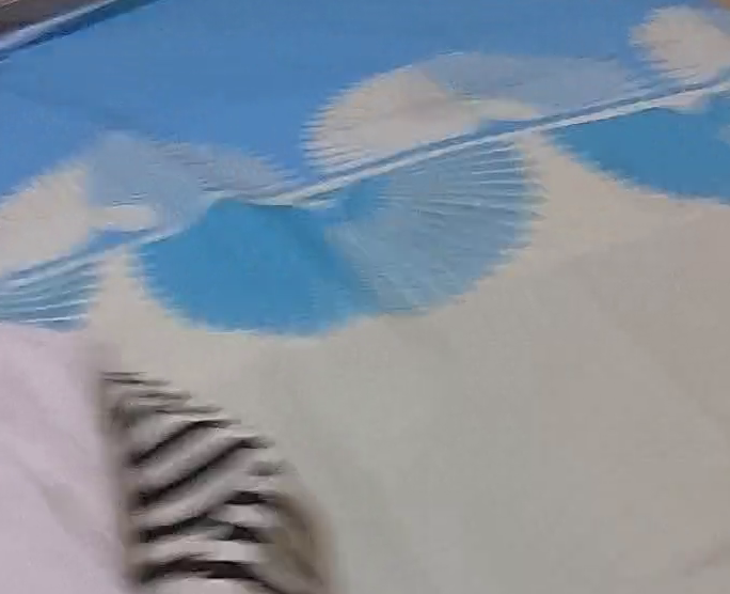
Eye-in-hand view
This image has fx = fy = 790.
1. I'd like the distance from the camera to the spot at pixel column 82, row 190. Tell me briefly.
From the viewpoint of this photo, the spot at pixel column 82, row 190 is 0.583m away.
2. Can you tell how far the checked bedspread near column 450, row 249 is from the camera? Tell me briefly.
I can't see the checked bedspread here.
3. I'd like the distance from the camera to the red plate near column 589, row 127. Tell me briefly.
I can't answer that: there isn't a red plate in the photo.
